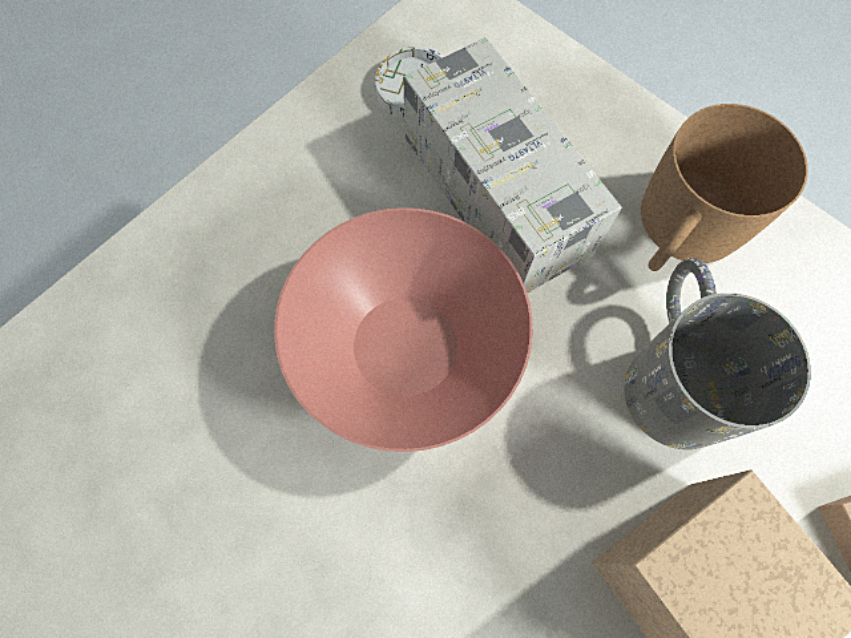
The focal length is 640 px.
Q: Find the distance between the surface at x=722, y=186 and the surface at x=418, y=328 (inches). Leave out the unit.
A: 11.3
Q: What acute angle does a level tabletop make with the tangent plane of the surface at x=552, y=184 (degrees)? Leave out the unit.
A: 0
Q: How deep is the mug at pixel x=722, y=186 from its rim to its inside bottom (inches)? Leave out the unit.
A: 3.2
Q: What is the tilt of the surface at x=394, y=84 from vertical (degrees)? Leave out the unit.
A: 90
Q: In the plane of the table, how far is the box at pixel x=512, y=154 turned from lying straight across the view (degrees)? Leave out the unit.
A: 59
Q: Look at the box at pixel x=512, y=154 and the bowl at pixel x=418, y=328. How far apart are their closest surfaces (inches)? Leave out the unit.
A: 0.3
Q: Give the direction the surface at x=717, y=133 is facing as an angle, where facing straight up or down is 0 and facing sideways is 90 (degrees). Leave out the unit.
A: 89
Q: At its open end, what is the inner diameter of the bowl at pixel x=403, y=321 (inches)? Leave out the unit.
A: 6.8
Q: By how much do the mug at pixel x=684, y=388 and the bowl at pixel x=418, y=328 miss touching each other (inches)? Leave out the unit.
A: 3.1
